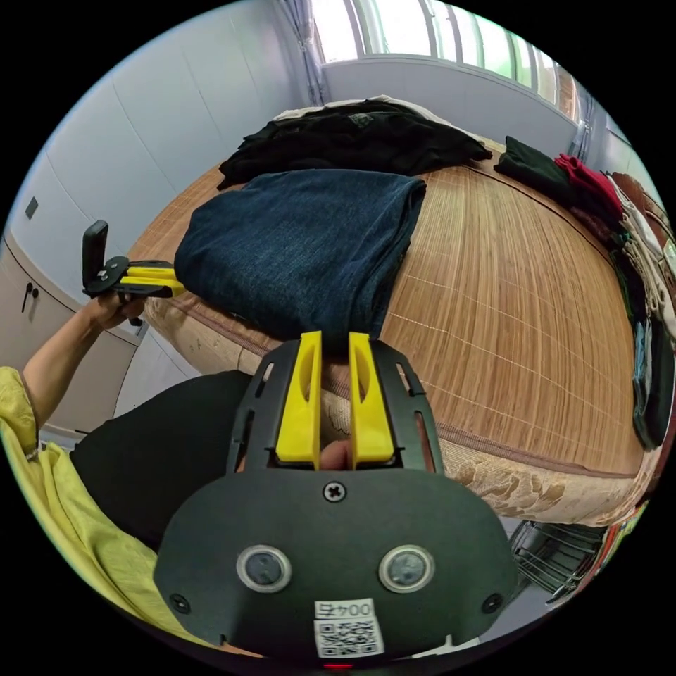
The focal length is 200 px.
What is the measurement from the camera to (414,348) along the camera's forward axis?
0.282m

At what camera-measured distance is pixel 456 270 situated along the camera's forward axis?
0.325 metres

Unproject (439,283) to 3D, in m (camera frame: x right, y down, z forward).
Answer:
(0.190, -0.107, 0.319)

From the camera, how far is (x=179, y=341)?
16.54 inches

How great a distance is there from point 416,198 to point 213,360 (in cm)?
49.7

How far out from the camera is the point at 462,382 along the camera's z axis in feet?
0.828

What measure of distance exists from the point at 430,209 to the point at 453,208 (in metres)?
0.077

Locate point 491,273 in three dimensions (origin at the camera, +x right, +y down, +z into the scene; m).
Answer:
(0.322, -0.141, 0.315)

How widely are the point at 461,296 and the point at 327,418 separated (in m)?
0.305

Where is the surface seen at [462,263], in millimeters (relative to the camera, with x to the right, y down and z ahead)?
(255, -158, 329)

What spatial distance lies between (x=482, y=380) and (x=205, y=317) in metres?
0.516

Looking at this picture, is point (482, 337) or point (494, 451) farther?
point (482, 337)

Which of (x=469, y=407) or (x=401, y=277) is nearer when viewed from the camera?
(x=469, y=407)

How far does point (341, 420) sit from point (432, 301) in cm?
24.3

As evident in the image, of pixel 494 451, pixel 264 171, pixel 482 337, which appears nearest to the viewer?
pixel 494 451

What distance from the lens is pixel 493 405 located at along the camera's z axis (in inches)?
9.04

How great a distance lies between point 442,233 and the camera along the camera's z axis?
14.40 inches

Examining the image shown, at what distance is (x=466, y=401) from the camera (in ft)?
0.791

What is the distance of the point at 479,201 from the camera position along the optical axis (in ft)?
1.326

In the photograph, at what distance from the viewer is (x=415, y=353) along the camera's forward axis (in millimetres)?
279

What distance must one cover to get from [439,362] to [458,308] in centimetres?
10.8

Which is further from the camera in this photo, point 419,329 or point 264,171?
point 264,171

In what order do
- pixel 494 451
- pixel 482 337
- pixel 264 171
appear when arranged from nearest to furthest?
pixel 494 451 → pixel 482 337 → pixel 264 171
